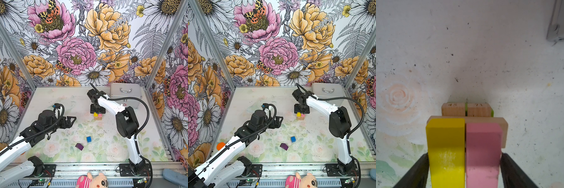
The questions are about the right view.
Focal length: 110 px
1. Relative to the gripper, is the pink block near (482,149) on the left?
nope
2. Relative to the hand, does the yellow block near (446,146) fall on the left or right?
left
